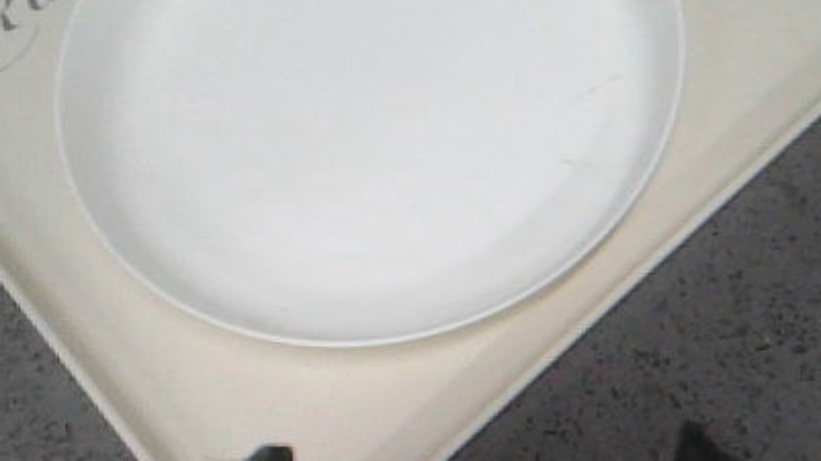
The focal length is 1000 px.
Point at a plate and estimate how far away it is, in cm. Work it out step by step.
Pixel: (367, 78)
Edges: (58, 94), (678, 94)
Size in pixels = 678 − 58 = 620 px
Physical size ≈ 18.3 cm
Depth = focal length × physical size / size in pixels = 1000 × 18.3 / 620 = 29.5 cm
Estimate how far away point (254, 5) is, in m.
0.330
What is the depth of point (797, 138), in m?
0.297
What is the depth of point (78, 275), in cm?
29.9
